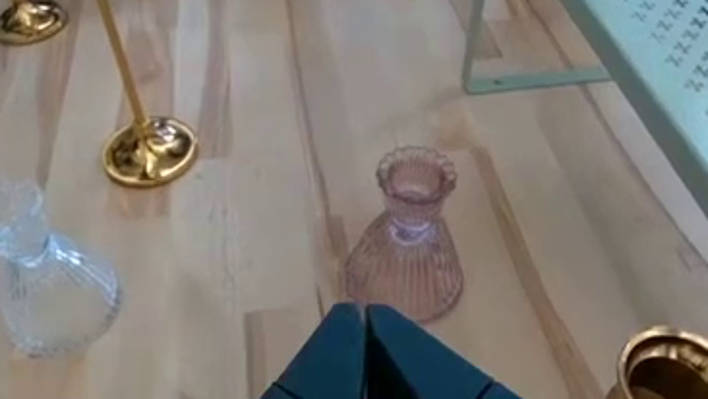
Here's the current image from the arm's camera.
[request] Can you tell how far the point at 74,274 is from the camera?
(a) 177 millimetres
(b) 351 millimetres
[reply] (b) 351 millimetres
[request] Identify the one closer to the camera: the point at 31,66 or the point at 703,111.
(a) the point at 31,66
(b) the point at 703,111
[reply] (b) the point at 703,111
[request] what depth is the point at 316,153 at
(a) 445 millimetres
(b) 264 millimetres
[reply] (a) 445 millimetres
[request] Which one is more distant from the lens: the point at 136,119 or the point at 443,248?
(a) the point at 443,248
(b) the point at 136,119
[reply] (b) the point at 136,119
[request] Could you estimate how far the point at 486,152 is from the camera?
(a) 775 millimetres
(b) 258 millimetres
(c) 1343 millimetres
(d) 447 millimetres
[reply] (d) 447 millimetres
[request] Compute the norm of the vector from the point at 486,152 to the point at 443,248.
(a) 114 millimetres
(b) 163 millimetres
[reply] (a) 114 millimetres
